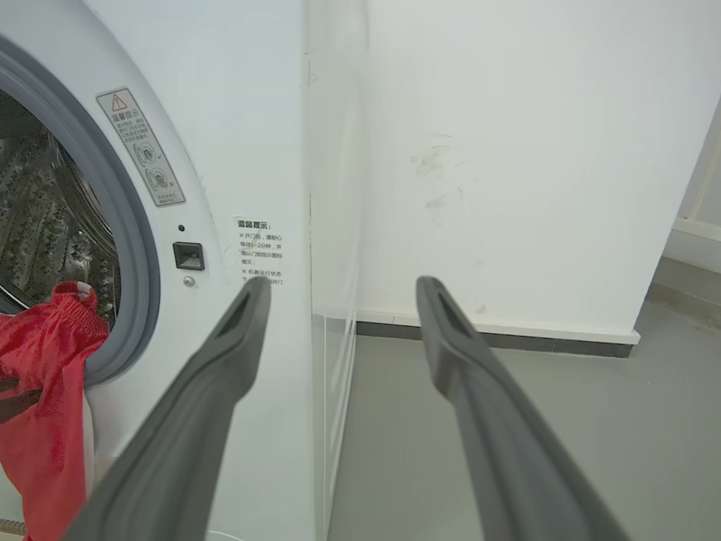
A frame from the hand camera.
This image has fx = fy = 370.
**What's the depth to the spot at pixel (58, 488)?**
33.8 cm.

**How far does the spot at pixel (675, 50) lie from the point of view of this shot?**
68.0 cm.

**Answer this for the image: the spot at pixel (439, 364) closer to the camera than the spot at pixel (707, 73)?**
Yes.

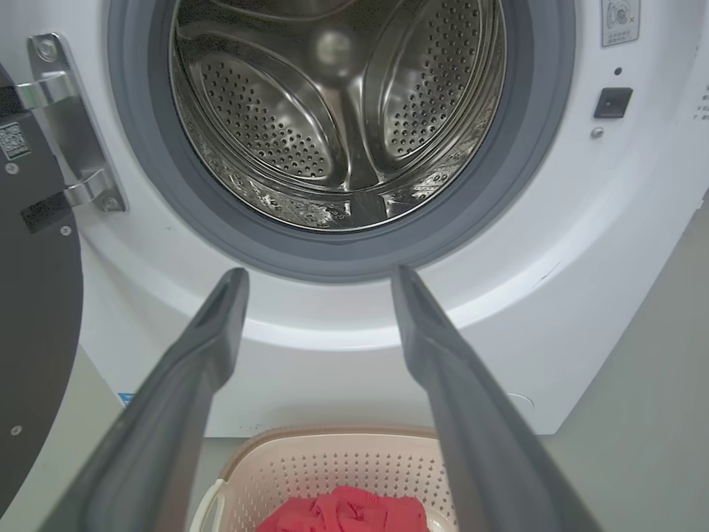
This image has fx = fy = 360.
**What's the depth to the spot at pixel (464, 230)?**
34.1 cm.

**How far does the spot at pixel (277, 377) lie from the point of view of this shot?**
44.0 cm.

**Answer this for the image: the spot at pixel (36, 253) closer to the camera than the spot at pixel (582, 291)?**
Yes.

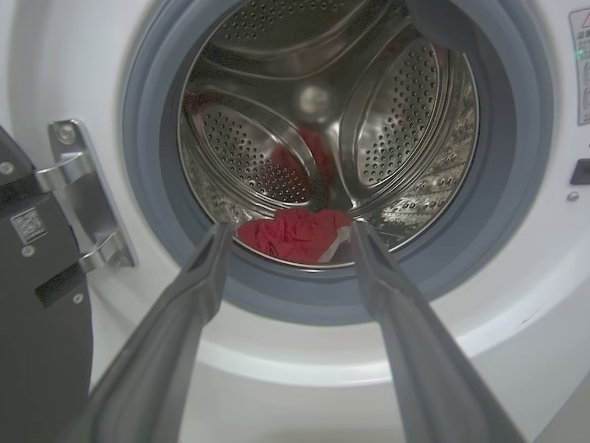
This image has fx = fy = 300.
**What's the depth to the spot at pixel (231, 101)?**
59.1 cm.

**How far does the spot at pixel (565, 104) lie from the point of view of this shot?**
21.0 cm.

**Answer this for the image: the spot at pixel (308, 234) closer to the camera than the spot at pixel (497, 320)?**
No.

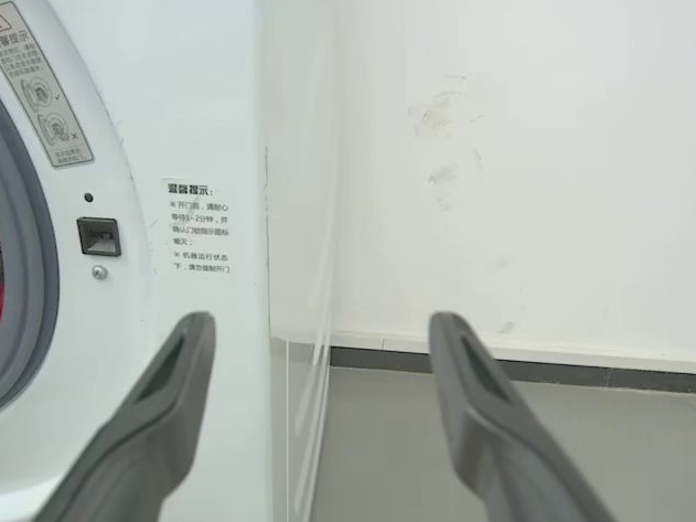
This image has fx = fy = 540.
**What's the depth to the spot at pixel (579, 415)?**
92.8 cm.

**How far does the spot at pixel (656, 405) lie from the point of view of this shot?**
95.9 cm.

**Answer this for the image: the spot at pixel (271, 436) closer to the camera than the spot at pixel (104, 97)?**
No.

